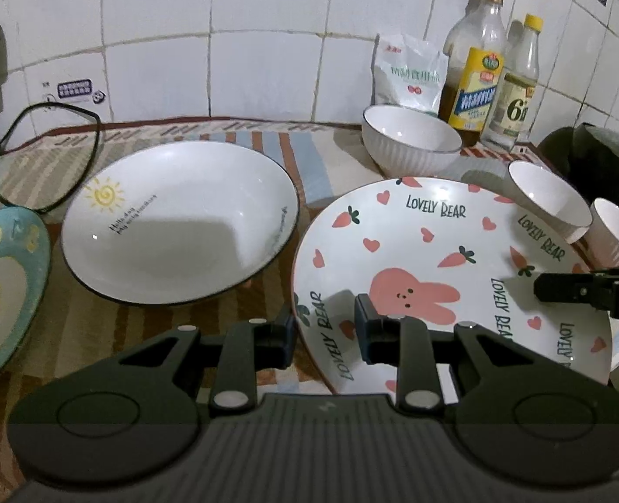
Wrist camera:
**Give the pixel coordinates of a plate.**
x=430, y=239

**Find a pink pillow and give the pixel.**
I can't answer that: there isn't a pink pillow in the photo.

